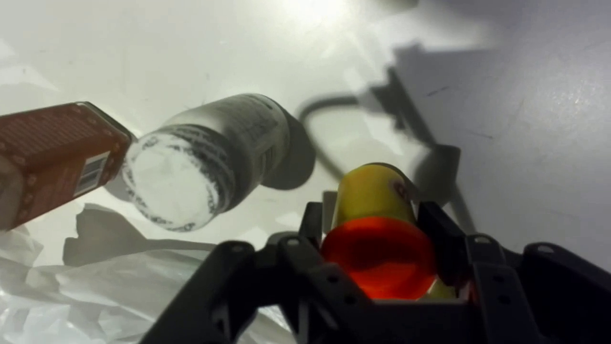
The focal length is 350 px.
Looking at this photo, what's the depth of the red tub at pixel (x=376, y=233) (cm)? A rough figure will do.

approx. 14 centimetres

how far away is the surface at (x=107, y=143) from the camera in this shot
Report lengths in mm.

approx. 213 millimetres

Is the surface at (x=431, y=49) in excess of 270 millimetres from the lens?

nope

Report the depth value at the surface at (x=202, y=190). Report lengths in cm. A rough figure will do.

approx. 13 centimetres

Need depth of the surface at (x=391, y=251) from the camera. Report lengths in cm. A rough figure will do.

approx. 14 centimetres

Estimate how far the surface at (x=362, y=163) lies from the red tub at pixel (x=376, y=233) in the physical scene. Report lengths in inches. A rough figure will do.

approx. 3 inches

